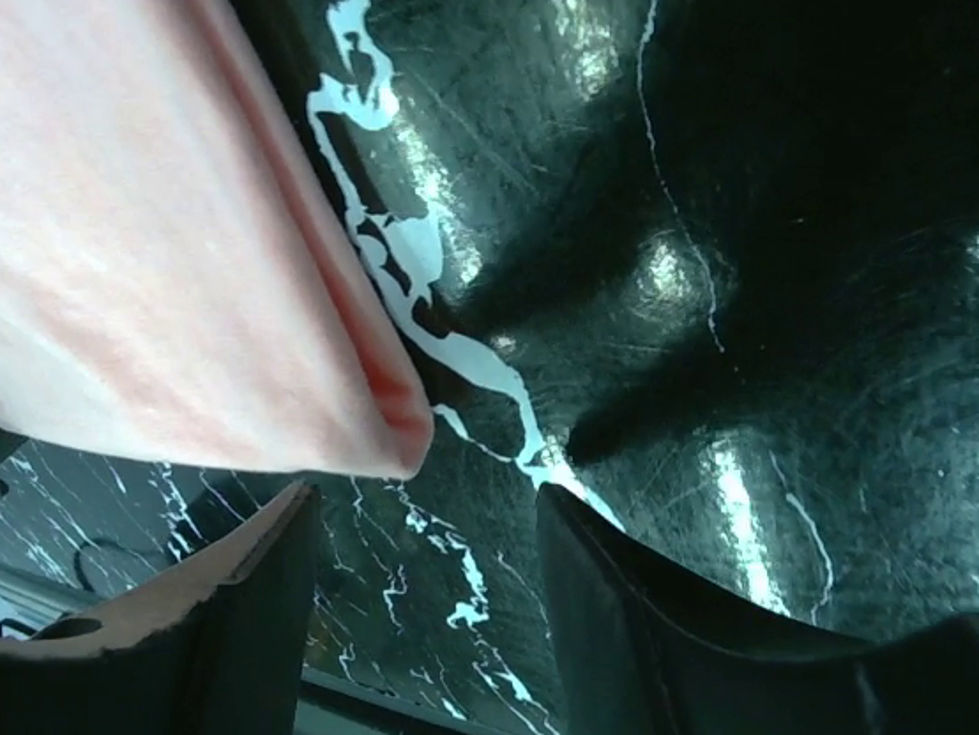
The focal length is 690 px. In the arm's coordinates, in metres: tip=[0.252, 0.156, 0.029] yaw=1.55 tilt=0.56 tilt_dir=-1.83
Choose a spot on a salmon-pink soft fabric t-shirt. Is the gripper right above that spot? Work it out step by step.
Salmon-pink soft fabric t-shirt: pixel (99, 223)
Where the gripper would land: (474, 436)
Error right in the image: about -0.093 m
Error up in the image: about 0.038 m
Image right, in the arm's axes = (cos(yaw), sin(yaw)) = (cos(1.55), sin(1.55)) = (0.021, 1.000)
Image up, in the arm's axes = (-sin(yaw), cos(yaw)) = (-1.000, 0.021)
Move = error right * image right + error up * image up = -0.093 * (0.021, 1.000) + 0.038 * (-1.000, 0.021) = (-0.040, -0.092) m
Target = tip + move = (0.252, 0.156) + (-0.040, -0.092) = (0.212, 0.064) m
Distance to move = sqrt((-0.040)^2 + (-0.092)^2) = 0.100 m
Lined up (within 0.02 m)? 0.100 >= 0.02, so no
